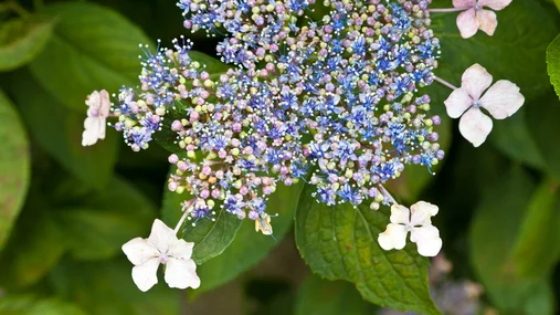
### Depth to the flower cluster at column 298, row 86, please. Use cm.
Maybe 34.9 cm.

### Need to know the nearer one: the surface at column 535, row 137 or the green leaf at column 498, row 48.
The green leaf at column 498, row 48 is closest.

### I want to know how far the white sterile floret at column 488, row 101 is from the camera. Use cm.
It's 36.4 cm away.

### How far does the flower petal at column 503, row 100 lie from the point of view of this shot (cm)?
It's roughly 36.3 cm from the lens.

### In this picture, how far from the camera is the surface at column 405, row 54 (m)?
It's about 0.356 m away.

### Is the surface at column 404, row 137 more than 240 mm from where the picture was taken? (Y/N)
Y

